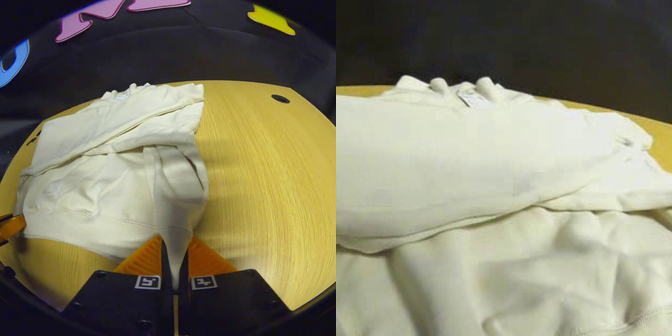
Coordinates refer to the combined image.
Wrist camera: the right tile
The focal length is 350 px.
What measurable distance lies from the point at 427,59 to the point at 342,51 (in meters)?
0.12

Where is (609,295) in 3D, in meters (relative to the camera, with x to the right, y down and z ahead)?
(0.062, 0.071, 0.172)

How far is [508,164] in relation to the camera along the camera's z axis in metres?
0.29

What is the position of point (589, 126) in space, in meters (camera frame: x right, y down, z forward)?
(0.106, -0.060, 0.410)

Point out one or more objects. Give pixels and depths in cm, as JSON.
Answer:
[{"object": "cream sweatshirt", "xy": [504, 271], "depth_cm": 17.7}]

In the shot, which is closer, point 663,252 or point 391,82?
point 663,252

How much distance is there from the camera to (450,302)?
0.484 ft

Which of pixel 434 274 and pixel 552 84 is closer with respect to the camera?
pixel 434 274

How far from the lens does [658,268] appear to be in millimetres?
207

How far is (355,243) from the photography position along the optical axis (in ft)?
0.56

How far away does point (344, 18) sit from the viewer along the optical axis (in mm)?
385

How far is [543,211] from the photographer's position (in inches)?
9.44

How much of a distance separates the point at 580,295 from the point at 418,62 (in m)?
0.42

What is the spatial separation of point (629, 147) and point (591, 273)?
0.776 feet

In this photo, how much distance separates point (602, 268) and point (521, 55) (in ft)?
1.32

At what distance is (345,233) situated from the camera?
169 millimetres

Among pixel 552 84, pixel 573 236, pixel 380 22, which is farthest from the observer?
pixel 552 84

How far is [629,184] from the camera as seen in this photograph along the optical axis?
306 millimetres
